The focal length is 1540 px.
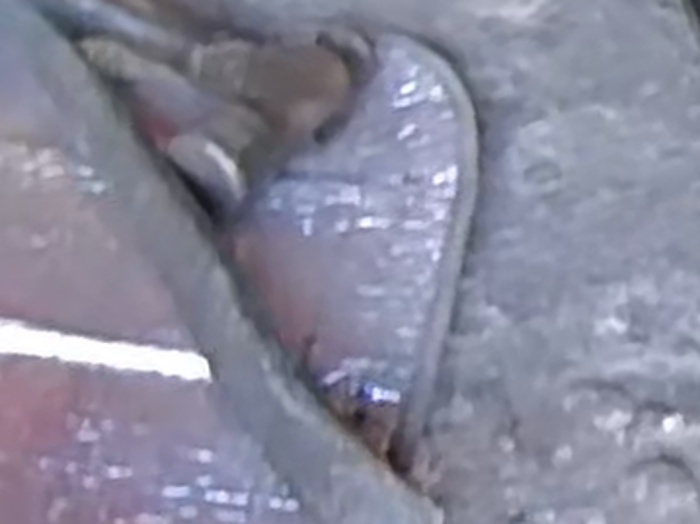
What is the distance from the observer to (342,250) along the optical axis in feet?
2.04

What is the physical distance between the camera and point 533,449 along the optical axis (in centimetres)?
55.0

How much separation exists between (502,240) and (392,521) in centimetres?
18.3

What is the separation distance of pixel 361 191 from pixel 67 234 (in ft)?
0.40

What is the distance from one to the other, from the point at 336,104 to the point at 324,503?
0.718 feet

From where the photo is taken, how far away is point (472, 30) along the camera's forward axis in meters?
0.77

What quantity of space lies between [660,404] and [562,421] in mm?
37

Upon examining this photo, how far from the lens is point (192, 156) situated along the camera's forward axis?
62.5cm

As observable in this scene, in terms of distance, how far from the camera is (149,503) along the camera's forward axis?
0.53 meters

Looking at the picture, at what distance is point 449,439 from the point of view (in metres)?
0.55

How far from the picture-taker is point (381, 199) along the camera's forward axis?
0.65 meters

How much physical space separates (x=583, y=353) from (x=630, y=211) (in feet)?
0.29

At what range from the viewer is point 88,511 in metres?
0.52

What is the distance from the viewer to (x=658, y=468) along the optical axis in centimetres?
53.9

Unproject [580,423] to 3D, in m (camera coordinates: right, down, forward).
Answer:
(0.083, 0.058, 0.558)

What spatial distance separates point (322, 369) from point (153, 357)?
0.210ft

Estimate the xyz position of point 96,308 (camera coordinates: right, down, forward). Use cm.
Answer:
(-9.5, 1.7, 59.4)

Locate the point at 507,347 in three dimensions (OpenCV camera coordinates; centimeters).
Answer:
(6.0, 3.3, 58.8)
